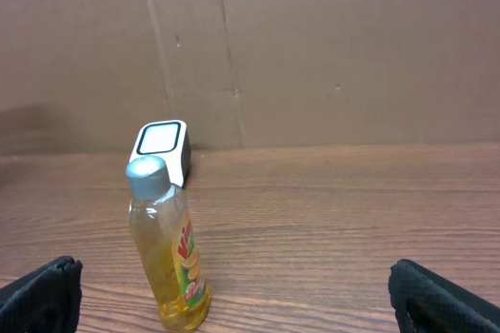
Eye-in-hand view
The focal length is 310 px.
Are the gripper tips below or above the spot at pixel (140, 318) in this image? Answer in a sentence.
In the image, the gripper tips are above the spot at pixel (140, 318).
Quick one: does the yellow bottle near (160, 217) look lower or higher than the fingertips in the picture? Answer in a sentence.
In the picture, the yellow bottle near (160, 217) appears higher than the fingertips.
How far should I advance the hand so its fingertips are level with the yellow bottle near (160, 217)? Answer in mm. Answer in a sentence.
Ignoring sideways offset, the yellow bottle near (160, 217) is ahead of the fingertips along the gripper's pointing direction by 127 mm.
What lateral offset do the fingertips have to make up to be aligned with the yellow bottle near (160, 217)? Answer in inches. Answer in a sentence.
To line the gripper up with the yellow bottle near (160, 217), it needs to move 2.5 in left.
